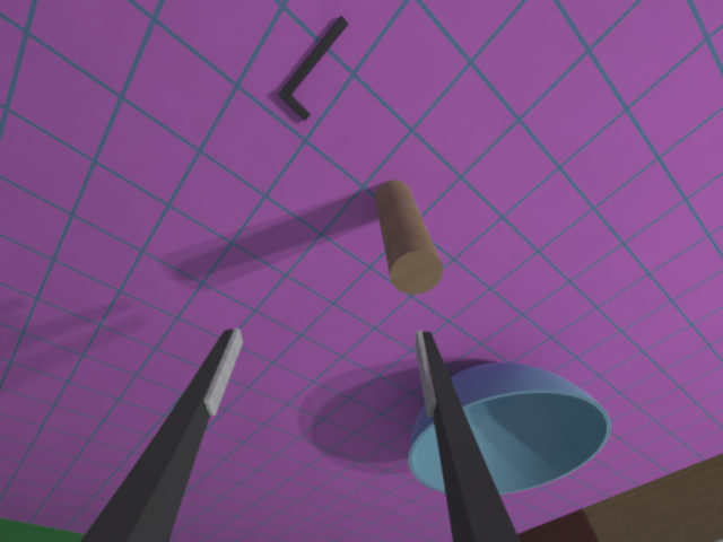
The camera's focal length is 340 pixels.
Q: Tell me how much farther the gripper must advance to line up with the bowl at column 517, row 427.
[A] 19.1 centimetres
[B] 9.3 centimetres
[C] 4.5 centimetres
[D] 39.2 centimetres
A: [B]
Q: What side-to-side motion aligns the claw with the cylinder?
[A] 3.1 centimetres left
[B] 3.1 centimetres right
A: [B]
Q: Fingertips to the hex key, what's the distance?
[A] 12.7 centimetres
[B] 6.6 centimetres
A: [A]
